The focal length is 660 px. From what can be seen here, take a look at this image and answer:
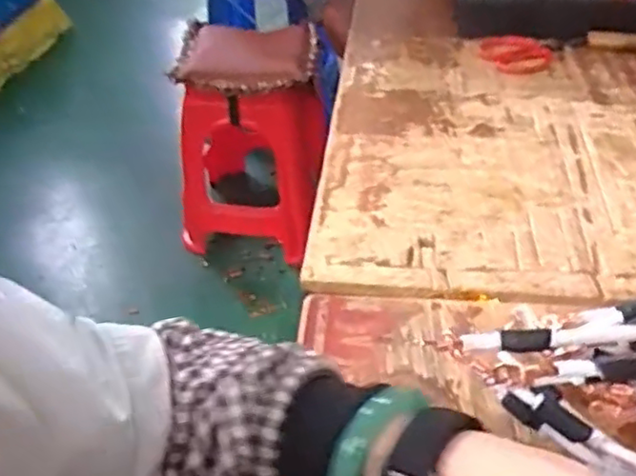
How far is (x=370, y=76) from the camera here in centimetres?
85.9

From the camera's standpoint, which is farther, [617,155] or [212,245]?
[212,245]

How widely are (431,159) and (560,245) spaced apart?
0.176 meters

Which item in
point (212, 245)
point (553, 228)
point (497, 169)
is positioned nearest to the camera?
point (553, 228)

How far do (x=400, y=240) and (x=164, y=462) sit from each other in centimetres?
33.8

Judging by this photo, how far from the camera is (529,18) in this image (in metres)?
0.943

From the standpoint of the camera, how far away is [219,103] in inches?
59.23

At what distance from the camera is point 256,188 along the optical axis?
206.3cm

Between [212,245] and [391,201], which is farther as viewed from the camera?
[212,245]

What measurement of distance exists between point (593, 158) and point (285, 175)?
1.027m

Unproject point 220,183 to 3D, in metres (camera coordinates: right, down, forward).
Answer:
(-0.303, -0.171, 2.044)

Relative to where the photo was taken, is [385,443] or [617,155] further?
[617,155]

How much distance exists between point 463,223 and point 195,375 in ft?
1.191

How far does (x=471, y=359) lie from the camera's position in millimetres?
421

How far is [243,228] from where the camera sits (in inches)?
66.50

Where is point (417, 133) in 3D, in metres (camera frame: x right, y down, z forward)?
(0.111, -0.117, 0.737)

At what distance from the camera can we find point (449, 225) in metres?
0.605

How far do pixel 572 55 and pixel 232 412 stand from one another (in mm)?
772

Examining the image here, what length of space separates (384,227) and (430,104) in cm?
24.7

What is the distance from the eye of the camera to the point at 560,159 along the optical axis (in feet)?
2.262

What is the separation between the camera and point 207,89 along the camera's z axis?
4.922 feet

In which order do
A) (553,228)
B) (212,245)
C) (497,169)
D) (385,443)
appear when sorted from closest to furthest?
(385,443) → (553,228) → (497,169) → (212,245)

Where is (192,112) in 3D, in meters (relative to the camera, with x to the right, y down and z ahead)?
(-0.299, -0.298, 1.559)
